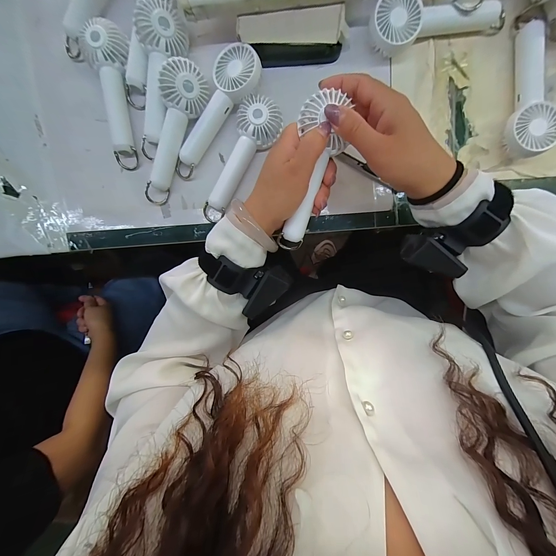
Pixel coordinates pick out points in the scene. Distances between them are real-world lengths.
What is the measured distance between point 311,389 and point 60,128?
45.4cm

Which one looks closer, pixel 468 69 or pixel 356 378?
pixel 356 378

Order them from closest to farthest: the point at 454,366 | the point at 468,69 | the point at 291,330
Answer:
the point at 454,366 → the point at 291,330 → the point at 468,69

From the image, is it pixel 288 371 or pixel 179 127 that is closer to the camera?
pixel 288 371

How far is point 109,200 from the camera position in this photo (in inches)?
13.62

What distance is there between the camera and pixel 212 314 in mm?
271

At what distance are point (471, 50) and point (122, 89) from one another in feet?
1.437

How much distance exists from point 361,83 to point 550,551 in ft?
1.072

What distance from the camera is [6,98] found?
327 mm

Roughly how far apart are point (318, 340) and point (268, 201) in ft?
0.463

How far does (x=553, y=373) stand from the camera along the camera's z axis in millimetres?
218

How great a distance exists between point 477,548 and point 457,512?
0.013 meters

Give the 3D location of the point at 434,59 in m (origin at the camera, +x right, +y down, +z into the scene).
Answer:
(0.193, -0.270, 0.307)

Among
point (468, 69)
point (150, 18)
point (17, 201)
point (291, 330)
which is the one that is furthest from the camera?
point (17, 201)

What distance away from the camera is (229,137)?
32.6 cm

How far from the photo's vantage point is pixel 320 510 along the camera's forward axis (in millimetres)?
130

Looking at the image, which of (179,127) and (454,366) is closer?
(454,366)

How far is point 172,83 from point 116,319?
0.486 m

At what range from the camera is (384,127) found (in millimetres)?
217

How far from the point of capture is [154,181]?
0.319 metres

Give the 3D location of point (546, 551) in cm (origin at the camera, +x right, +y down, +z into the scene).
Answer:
(12.3, 12.6, 11.4)

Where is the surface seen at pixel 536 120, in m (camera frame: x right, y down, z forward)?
(0.301, -0.183, 0.289)

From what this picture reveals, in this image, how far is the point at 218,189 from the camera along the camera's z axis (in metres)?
0.318
